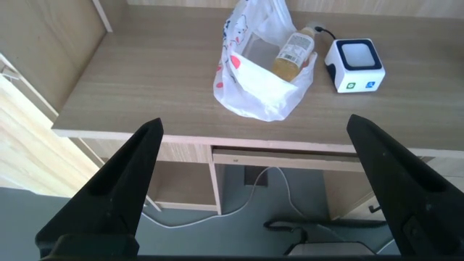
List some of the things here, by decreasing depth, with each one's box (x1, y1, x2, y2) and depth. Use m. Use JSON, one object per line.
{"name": "white plastic bag", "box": [213, 0, 317, 122], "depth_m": 0.631}
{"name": "bottle with yellow liquid", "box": [272, 24, 316, 82], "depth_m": 0.520}

